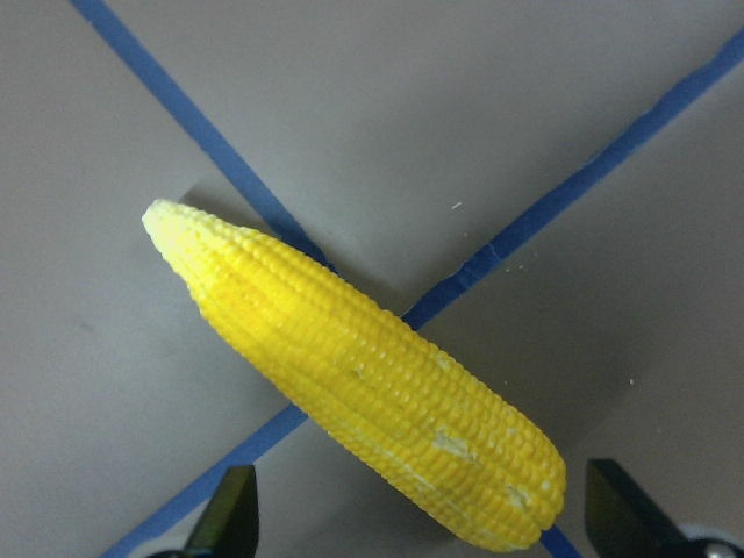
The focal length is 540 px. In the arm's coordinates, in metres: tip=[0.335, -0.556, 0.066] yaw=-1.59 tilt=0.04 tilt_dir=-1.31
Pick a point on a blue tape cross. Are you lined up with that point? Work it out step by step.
Blue tape cross: pixel (501, 250)
Spot straight below the gripper: (409, 442)
Gap right in the picture ~ 0.044 m
Gap up in the picture ~ 0.063 m
Picture right, in the arm's axes = (cos(yaw), sin(yaw)) = (cos(-1.59), sin(-1.59)) = (-0.019, -1.000)
Picture up, in the arm's axes = (-sin(yaw), cos(yaw)) = (1.000, -0.019)
Move = gap right * picture right + gap up * picture up = 0.044 * (-0.019, -1.000) + 0.063 * (1.000, -0.019) = (0.062, -0.045) m
New position = tip + move = (0.335, -0.556) + (0.062, -0.045) = (0.397, -0.601) m
Length of the move = sqrt(0.062**2 + (-0.045)**2) = 0.077 m
Lined up (within 0.02 m)? 0.077 >= 0.02, so no
